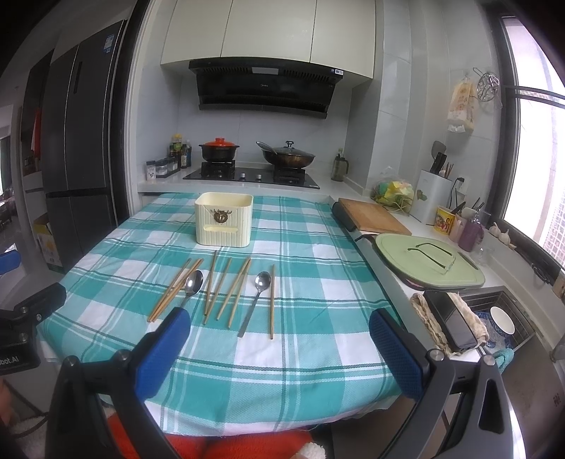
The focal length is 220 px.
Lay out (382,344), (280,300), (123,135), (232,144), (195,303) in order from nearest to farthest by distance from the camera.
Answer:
1. (382,344)
2. (195,303)
3. (280,300)
4. (123,135)
5. (232,144)

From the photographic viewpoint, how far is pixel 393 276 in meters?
0.449

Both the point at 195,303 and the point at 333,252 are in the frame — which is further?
the point at 333,252

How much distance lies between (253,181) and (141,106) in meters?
0.770

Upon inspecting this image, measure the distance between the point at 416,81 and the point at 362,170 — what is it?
66.0 centimetres

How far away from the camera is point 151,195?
39.48 inches

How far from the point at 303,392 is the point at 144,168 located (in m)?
1.262

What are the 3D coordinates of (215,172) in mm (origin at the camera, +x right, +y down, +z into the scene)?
(-373, -421, 1187)

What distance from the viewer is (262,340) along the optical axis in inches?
13.71

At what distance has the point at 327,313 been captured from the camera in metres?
0.422

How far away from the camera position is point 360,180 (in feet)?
3.855

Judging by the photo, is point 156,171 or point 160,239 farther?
point 156,171

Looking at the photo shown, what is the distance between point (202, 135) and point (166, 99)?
1.346 ft

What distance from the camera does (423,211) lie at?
85.4 centimetres

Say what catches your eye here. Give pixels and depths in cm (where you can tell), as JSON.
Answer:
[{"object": "stove", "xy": [251, 175]}, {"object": "green lid", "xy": [427, 265], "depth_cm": 48.0}, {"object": "wooden board", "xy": [374, 215], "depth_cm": 77.6}]

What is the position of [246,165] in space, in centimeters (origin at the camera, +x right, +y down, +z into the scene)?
(-23.1, -56.3, 147.8)

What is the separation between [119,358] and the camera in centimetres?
6.1

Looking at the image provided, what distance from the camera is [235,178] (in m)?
1.136
